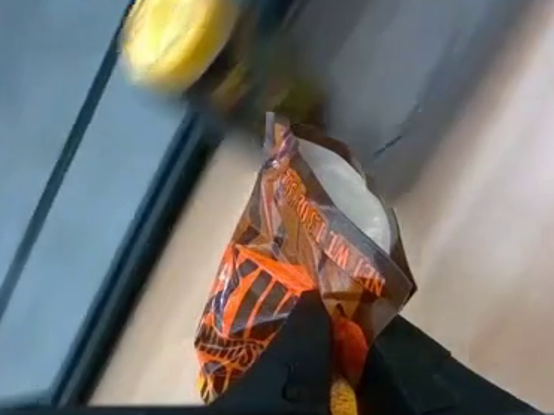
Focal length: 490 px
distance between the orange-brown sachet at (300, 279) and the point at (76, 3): 2.131 m
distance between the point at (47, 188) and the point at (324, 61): 1.741 m
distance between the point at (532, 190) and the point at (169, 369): 0.230 m
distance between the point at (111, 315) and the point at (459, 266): 0.220 m
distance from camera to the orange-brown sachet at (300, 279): 0.106 m
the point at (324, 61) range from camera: 0.291 m
